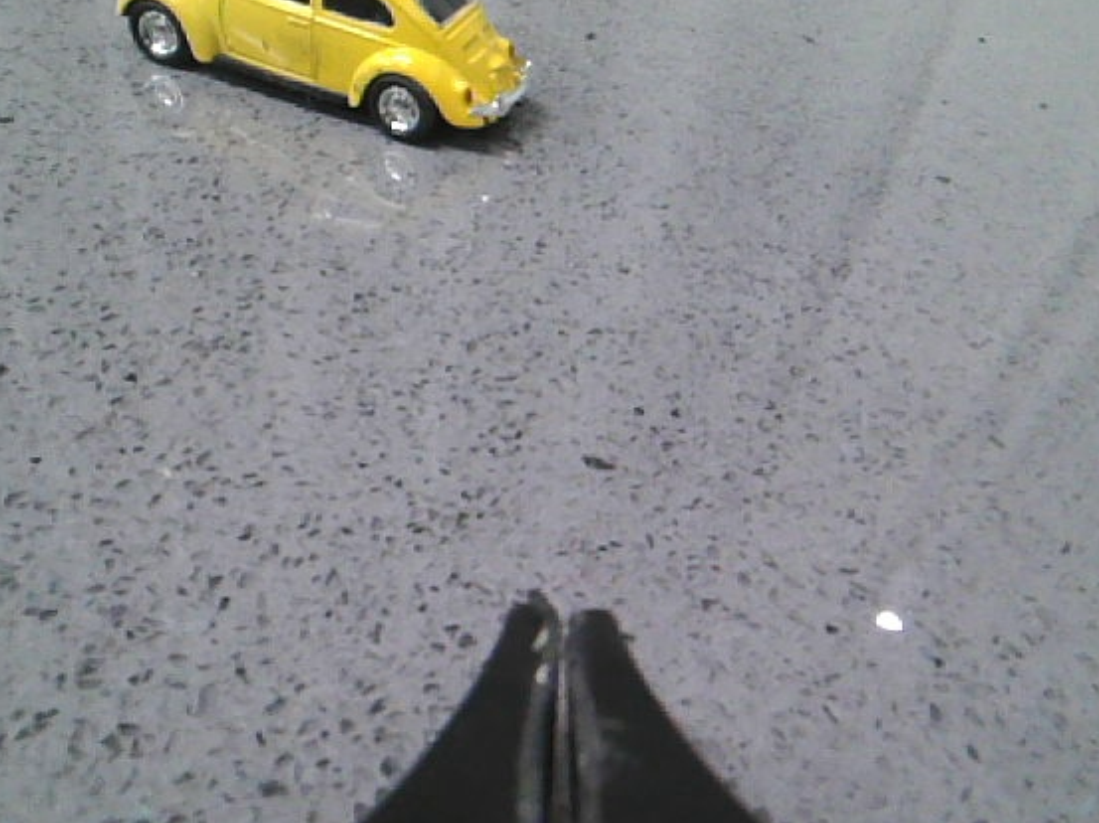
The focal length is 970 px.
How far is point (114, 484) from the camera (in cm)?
15.8
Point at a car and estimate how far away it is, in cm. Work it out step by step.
Location: (326, 34)
Endpoints: (138, 46), (515, 46)
Apparent span = 515 - 138 = 377 px
Actual span ≈ 10.3 cm
Depth = focal length · actual span / apparent span = 970 · 10.3 / 377 = 26.5 cm
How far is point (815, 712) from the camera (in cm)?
14.9
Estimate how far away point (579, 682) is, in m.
0.093
